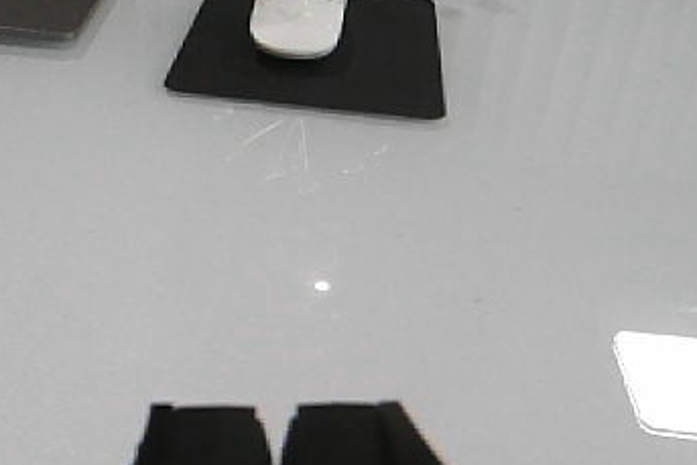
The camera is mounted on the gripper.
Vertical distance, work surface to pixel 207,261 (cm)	0
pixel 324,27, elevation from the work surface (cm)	2
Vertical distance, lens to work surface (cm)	25
